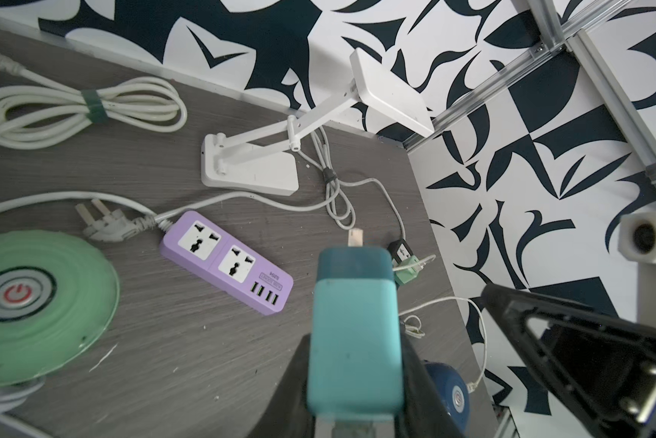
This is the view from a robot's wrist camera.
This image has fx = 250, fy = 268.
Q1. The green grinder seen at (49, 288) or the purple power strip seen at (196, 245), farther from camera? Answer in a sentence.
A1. Of the green grinder seen at (49, 288) and the purple power strip seen at (196, 245), the one sitting further away is the purple power strip.

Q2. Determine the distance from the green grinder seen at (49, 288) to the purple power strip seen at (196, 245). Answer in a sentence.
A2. The estimated distance from the purple power strip seen at (196, 245) to the green grinder seen at (49, 288) is 13.6 centimetres.

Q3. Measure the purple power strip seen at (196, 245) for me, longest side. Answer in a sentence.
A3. A ruler laid along the purple power strip seen at (196, 245) would read about 15.8 centimetres.

